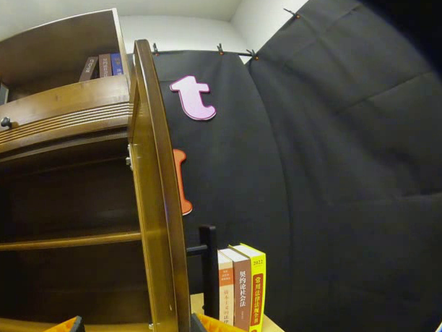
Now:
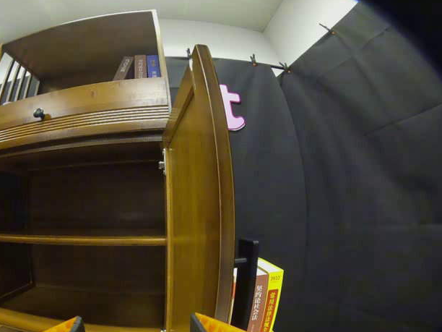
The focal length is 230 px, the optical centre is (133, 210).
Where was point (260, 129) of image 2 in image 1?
[231, 116]
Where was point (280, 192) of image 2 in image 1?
[258, 177]
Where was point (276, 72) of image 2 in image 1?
[244, 59]
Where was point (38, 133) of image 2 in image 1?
[9, 141]
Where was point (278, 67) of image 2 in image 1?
[245, 54]
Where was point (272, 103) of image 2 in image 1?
[242, 90]
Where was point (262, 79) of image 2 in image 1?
[230, 68]
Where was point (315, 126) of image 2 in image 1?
[288, 109]
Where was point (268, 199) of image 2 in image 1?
[246, 185]
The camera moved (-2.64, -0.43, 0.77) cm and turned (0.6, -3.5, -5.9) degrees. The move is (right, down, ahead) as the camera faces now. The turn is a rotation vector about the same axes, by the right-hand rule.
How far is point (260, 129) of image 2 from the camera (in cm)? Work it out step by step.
In image 1: (231, 116)
Lens distortion: too large to triangulate
Depth ~ 91.2 cm
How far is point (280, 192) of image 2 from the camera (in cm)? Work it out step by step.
In image 1: (258, 177)
Lens distortion: too large to triangulate
Depth ~ 88.4 cm
